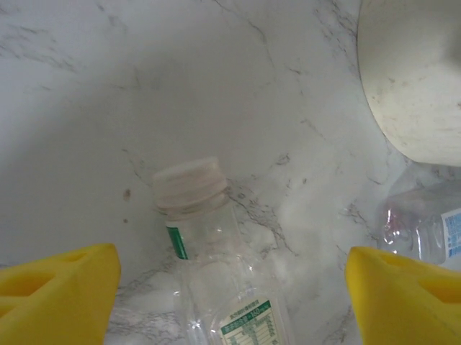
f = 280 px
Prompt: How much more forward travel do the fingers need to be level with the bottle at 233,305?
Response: ~20 mm.

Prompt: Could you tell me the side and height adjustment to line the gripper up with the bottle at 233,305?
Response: Right 0 mm, down 54 mm.

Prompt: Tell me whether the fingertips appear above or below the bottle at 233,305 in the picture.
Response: Above.

